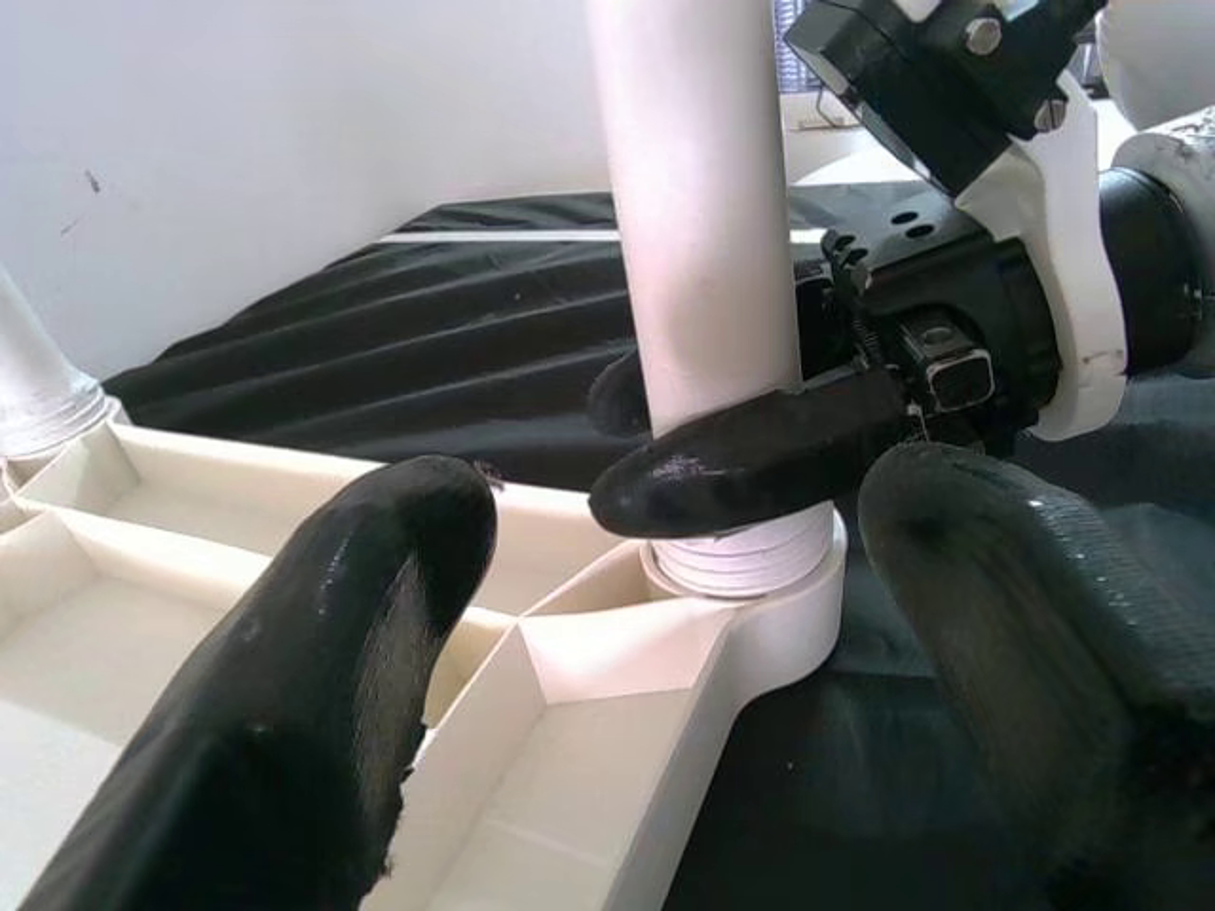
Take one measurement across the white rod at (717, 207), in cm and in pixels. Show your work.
Real span: about 3.7 cm
Edges: (618, 217), (785, 201)
Apparent span = sqrt((785 - 618)^2 + (217 - 201)^2) = 168 px
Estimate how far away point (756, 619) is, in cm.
21.5
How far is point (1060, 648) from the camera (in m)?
0.063
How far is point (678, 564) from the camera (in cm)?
21.5
